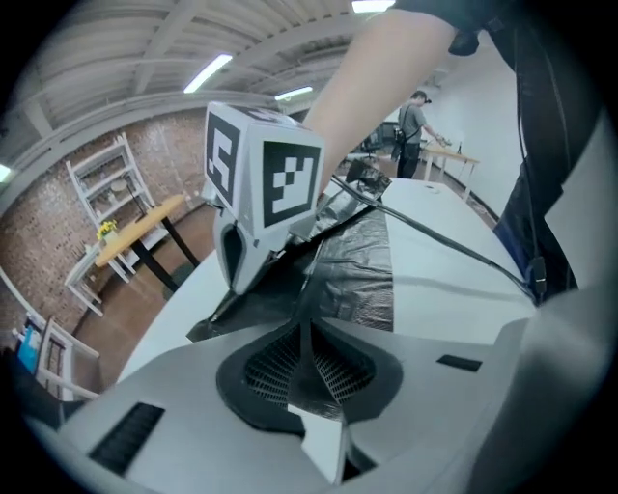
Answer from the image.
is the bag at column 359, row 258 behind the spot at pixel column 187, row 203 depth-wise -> No
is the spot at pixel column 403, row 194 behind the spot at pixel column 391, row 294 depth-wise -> Yes
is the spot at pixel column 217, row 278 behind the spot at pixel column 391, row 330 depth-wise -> Yes
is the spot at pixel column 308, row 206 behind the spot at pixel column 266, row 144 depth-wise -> Yes
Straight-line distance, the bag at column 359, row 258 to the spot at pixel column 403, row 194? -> Straight line: 11.6 inches.
